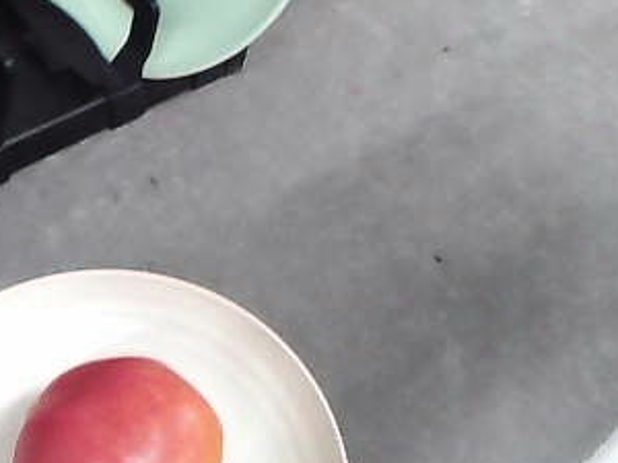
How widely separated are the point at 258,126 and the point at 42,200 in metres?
0.14

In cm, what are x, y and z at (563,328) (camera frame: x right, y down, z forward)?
(14.2, 5.4, 53.0)

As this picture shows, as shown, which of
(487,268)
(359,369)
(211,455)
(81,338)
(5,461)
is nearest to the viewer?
(211,455)

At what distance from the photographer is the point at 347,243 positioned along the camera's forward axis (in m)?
0.53

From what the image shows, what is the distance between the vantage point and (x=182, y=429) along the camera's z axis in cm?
36.5

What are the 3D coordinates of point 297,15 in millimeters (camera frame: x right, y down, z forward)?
(-8, -149, 635)

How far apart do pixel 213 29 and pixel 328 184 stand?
0.11 m

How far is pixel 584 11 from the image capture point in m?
0.73

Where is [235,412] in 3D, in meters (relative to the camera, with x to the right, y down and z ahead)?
(-0.034, 0.084, 0.443)

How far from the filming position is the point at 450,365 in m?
0.49

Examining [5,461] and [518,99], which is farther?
[518,99]

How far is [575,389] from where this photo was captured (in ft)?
1.66

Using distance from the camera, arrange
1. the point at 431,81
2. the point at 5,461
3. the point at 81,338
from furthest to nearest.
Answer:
the point at 431,81 → the point at 81,338 → the point at 5,461

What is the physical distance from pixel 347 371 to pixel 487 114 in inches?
9.12

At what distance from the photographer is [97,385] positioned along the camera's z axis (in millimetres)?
362

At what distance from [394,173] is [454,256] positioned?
64 millimetres

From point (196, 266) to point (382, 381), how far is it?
0.11 metres

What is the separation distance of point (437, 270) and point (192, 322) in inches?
5.96

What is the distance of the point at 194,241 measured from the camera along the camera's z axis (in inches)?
19.67

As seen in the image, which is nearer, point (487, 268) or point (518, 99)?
point (487, 268)

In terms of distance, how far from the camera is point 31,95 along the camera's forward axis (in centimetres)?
52.2

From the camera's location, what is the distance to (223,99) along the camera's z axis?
56.8 centimetres
